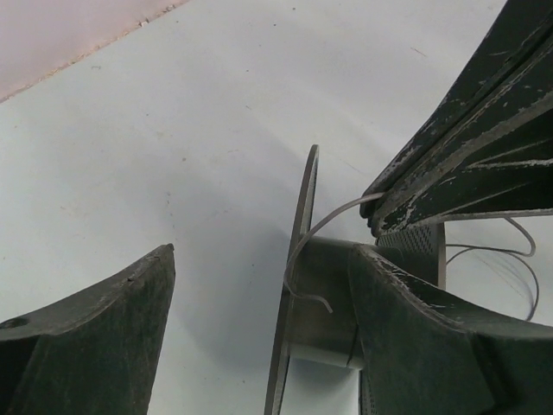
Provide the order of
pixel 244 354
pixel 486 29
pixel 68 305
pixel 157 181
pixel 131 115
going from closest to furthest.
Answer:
1. pixel 68 305
2. pixel 244 354
3. pixel 157 181
4. pixel 131 115
5. pixel 486 29

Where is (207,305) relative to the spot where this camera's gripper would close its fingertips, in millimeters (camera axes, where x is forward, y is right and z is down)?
(200, -59, 73)

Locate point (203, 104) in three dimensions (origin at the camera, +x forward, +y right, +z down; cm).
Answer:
(46.9, -9.3, -13.1)

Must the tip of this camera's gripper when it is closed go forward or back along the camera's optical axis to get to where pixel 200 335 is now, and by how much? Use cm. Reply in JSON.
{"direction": "forward", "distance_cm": 18.7}

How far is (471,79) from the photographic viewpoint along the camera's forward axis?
120 millimetres

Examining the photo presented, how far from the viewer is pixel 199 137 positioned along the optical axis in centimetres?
44.4

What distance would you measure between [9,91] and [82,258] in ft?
0.994

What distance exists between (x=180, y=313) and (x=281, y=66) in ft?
1.107

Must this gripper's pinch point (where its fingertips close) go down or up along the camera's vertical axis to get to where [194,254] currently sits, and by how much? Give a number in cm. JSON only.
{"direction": "down", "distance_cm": 2.8}

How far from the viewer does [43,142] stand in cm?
45.0

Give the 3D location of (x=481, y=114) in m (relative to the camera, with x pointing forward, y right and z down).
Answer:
(0.112, 0.061, -0.028)

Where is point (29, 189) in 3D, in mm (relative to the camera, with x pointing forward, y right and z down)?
(417, -285, -20)

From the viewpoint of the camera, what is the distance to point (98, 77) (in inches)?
19.71

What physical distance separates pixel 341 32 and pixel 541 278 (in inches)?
15.25

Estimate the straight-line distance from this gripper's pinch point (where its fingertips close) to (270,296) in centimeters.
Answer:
21.2

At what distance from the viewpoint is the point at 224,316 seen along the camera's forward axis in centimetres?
34.3

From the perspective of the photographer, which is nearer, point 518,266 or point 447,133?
point 447,133

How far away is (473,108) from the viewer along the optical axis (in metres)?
0.118

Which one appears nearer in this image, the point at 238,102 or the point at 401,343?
the point at 401,343

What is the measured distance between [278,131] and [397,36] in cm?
22.8

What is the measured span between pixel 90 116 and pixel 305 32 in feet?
1.028

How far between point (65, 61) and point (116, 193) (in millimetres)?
257

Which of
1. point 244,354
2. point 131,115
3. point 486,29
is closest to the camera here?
point 244,354

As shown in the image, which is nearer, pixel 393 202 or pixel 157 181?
pixel 393 202

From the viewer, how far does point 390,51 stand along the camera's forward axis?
50.0 cm

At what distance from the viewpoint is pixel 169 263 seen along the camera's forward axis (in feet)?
0.456

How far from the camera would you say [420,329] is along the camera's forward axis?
82mm
